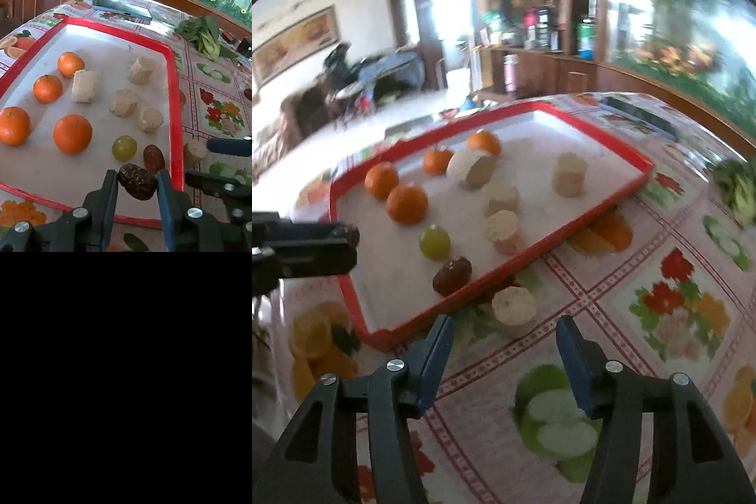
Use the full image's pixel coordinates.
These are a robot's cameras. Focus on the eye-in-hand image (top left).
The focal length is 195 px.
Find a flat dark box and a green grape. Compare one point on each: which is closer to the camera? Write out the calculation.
Flat dark box: pixel (122, 6), depth ≈ 46.4 cm
Green grape: pixel (123, 148), depth ≈ 17.5 cm
Comparison: 17.5 < 46.4
Answer: green grape
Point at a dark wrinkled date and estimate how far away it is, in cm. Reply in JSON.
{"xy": [137, 180], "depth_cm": 11.3}
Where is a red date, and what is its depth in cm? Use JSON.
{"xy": [153, 158], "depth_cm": 18.5}
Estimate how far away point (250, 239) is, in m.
0.06
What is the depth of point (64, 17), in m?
0.34
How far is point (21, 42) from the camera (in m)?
0.25
